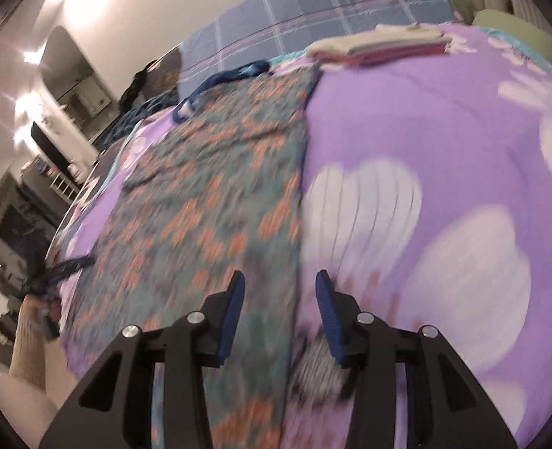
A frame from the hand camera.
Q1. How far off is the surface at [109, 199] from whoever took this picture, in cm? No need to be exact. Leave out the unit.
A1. 56

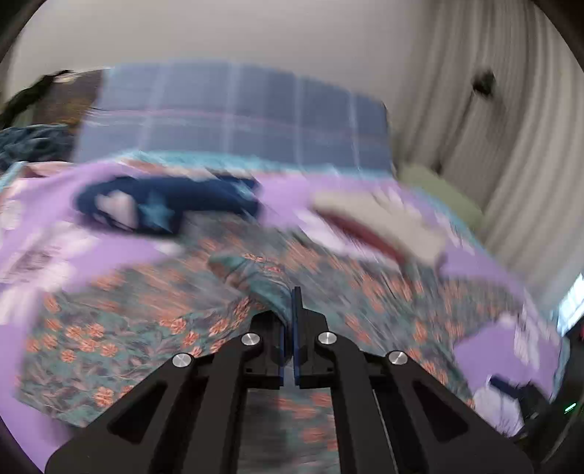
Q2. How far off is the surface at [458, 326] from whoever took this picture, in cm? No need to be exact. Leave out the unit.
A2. 26

